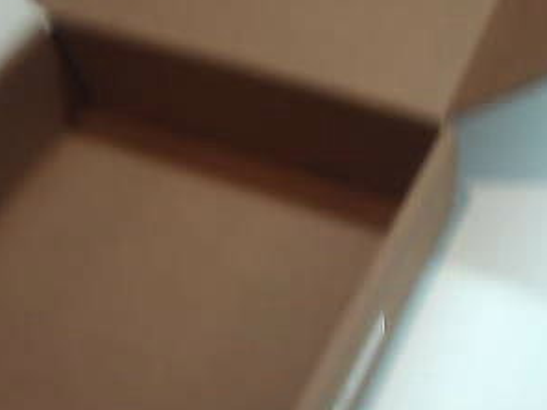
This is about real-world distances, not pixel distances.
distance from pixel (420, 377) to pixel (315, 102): 120 mm
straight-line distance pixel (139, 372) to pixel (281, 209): 95 mm
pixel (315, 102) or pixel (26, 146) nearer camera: Pixel (315, 102)
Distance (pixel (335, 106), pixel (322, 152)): 33 mm
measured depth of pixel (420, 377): 323 mm
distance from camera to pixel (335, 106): 346 mm
